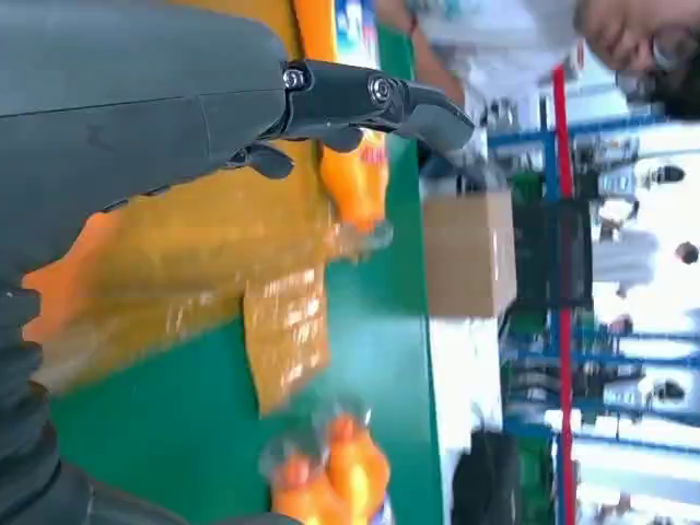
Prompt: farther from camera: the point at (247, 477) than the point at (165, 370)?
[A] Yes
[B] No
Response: A

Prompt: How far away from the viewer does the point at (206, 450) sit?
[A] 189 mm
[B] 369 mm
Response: B

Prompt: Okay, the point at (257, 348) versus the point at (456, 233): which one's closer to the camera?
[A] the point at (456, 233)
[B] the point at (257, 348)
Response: B

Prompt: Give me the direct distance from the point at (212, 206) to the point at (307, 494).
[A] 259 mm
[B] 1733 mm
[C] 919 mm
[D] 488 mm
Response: A

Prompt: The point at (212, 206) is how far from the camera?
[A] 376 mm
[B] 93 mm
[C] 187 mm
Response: A

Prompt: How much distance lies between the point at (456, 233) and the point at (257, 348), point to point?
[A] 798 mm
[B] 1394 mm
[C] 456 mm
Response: C

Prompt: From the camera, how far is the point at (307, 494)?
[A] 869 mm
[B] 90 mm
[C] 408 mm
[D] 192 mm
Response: C

